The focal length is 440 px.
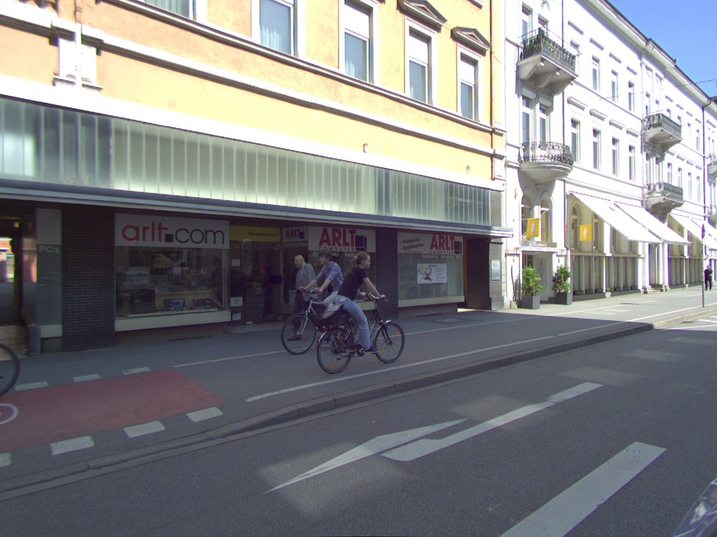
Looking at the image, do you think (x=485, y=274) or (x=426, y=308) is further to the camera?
(x=485, y=274)

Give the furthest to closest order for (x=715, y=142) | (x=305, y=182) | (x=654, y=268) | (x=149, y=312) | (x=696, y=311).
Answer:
1. (x=715, y=142)
2. (x=654, y=268)
3. (x=696, y=311)
4. (x=305, y=182)
5. (x=149, y=312)

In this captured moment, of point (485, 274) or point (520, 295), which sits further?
point (520, 295)

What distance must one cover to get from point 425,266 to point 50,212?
9.59 meters

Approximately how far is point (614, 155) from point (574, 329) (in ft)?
58.0

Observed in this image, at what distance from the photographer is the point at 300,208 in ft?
32.2

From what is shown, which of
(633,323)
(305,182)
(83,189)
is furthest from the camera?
(633,323)

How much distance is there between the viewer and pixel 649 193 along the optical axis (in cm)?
2628

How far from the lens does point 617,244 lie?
24.5 m

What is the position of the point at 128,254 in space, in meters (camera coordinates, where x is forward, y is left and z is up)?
(18.58, 9.48, 0.56)

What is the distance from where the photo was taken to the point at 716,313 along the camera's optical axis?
15.7 m

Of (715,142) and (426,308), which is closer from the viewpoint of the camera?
(426,308)

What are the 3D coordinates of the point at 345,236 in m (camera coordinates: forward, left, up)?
(11.95, 0.33, 0.84)

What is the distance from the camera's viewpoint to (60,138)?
7.89m

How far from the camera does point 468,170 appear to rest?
1546 cm

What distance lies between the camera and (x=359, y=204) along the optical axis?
13123 millimetres

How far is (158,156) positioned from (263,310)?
5664mm

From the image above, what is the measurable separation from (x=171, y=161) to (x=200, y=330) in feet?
11.9

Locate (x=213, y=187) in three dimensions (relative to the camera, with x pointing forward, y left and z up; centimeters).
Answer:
(1045, 338, 183)

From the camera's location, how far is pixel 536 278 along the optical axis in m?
17.1

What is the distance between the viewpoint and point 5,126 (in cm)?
770

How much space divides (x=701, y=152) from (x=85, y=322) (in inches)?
1654

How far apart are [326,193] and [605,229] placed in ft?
56.2
